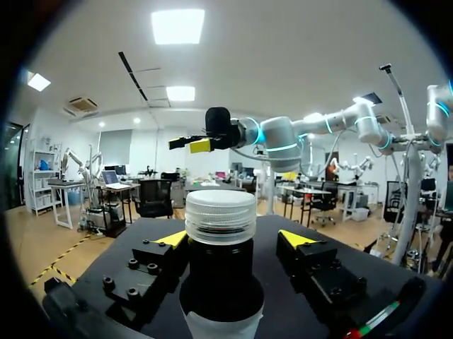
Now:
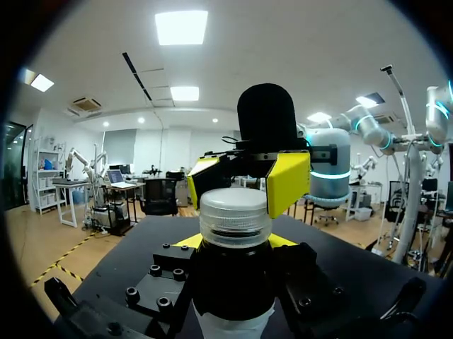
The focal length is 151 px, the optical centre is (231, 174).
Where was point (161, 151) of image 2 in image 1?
[156, 152]
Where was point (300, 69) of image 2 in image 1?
[297, 69]
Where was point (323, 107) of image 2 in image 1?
[320, 108]
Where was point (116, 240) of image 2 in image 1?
[110, 241]
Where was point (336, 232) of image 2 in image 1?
[333, 232]
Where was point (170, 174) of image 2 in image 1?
[165, 175]
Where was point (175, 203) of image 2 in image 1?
[170, 204]
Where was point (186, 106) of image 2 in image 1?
[182, 106]
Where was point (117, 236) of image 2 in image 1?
[112, 238]
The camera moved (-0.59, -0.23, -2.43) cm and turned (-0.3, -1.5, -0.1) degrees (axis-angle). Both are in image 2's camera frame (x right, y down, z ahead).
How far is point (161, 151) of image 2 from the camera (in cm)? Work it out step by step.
Same point in image 1: (156, 152)
Lens distortion: too large to triangulate
Depth by eye ≈ 424.7 cm
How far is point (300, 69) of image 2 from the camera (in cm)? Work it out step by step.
Same point in image 1: (297, 69)
Lens distortion: too large to triangulate
Depth by eye ≈ 167.7 cm
